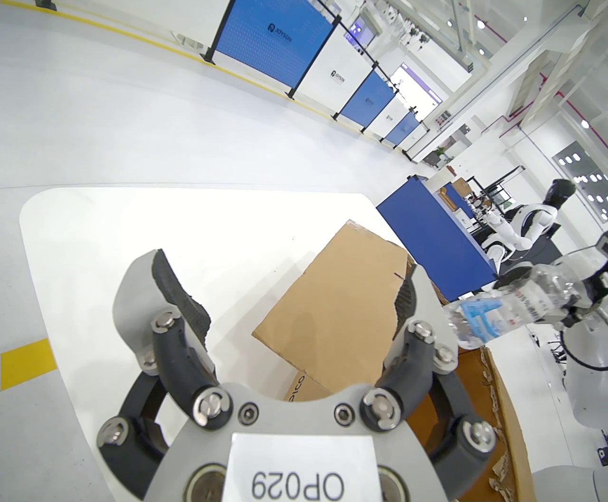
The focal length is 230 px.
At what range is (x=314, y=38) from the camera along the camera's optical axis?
8.939 ft

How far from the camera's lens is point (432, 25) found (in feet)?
15.267

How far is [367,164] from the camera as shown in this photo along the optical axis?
12.707 feet

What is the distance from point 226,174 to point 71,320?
1.484 meters

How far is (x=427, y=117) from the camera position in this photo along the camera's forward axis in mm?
5508

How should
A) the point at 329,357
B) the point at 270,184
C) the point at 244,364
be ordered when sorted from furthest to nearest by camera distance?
1. the point at 270,184
2. the point at 244,364
3. the point at 329,357

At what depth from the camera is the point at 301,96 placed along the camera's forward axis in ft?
11.228

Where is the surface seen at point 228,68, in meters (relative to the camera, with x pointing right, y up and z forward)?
(-0.759, 2.150, 2.526)

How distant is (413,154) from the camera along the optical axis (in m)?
5.937

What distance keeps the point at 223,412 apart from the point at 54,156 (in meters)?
1.392

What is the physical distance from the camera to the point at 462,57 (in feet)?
15.532

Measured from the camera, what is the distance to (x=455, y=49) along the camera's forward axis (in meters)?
4.691

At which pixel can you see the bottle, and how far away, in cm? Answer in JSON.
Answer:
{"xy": [502, 308], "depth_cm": 29.5}

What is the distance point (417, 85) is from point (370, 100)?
2.358m

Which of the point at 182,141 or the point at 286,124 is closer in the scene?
the point at 182,141

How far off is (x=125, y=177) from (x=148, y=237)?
1.045m

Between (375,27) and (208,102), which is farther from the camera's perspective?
(375,27)

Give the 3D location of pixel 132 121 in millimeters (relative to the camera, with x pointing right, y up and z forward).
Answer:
(-938, 770, 1258)
